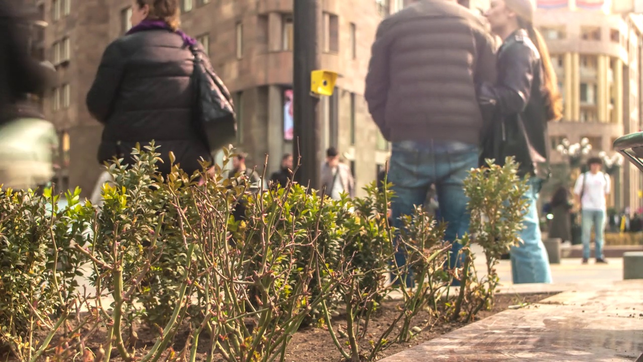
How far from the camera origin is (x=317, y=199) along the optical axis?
13.5 feet

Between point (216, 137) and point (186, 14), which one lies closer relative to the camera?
point (216, 137)

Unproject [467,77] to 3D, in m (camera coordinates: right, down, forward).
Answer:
(1.05, -0.74, 6.69)

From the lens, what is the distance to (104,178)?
5566mm

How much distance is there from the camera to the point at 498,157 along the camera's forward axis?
7074 millimetres

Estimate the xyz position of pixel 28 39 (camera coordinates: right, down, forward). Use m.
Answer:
(-1.10, -0.53, 3.52)

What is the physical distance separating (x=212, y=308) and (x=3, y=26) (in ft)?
4.43

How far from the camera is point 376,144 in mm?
37188

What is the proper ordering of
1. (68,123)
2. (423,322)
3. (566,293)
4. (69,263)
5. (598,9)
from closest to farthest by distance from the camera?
1. (69,263)
2. (423,322)
3. (566,293)
4. (598,9)
5. (68,123)

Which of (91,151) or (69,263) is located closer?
(69,263)

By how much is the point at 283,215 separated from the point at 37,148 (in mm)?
969

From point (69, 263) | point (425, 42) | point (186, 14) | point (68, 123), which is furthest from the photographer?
point (186, 14)

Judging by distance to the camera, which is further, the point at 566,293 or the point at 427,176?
the point at 427,176

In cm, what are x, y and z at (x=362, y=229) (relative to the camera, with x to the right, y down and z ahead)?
(19, 22, 433)

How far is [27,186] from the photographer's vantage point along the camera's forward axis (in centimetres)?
350

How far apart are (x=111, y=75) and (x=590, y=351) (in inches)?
117

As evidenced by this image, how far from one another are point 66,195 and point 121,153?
61.9 inches

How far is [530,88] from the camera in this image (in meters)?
7.25

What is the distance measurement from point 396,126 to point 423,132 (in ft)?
0.73

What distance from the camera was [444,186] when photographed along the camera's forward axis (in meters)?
6.80

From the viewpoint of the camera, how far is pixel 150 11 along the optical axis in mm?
5336

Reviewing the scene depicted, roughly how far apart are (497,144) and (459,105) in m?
0.59

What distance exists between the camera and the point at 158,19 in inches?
209
